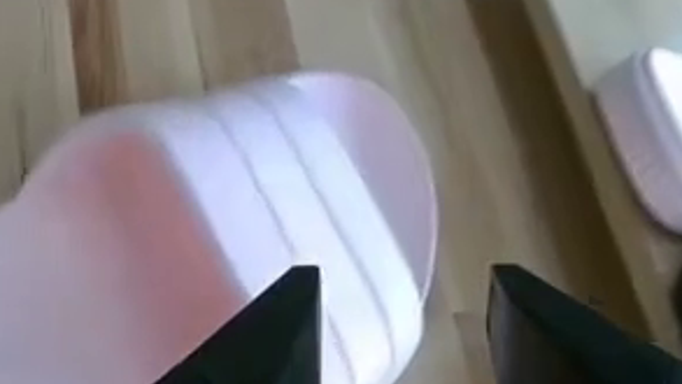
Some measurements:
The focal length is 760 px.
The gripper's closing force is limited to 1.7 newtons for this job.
- So which is further, the spot at pixel (457, 22) or the spot at pixel (431, 359)? Use a full sentence.
- Of the two, the spot at pixel (457, 22) and the spot at pixel (431, 359), the farther is the spot at pixel (457, 22).
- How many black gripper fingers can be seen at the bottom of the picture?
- Two
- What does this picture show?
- A pink slipper-like item with a pale ribbed band lies on a wooden surface in front of two black gripper fingers, with part of another pale object at the right edge.
- please estimate depth for the spot at pixel (80, 12)
Use a full sentence.
- Looking through the camera, the spot at pixel (80, 12) is about 240 mm away.
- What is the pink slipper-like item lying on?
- A wooden surface
- Which one is more in the foreground, the spot at pixel (338, 215) or the spot seen at (236, 250)? Use a full sentence.
- Between the spot at pixel (338, 215) and the spot seen at (236, 250), the one that comes first in depth is the spot seen at (236, 250).
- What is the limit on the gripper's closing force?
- The closing force is limited to 1.7 newtons.
- What's the z-distance of the spot at pixel (287, 175) from the camera? Use a full sentence.
- The z-distance from the camera to the spot at pixel (287, 175) is 187 mm.
